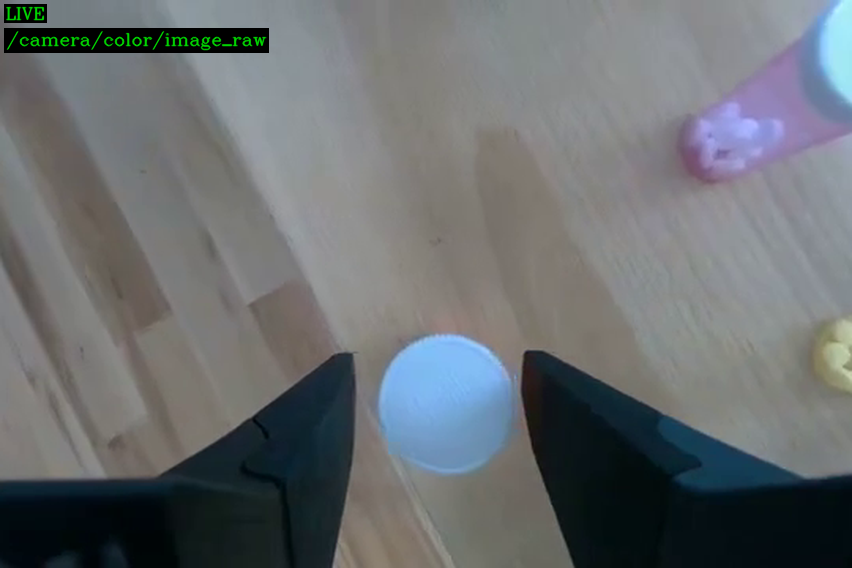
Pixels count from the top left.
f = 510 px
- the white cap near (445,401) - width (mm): 26
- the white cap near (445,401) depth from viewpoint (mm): 95
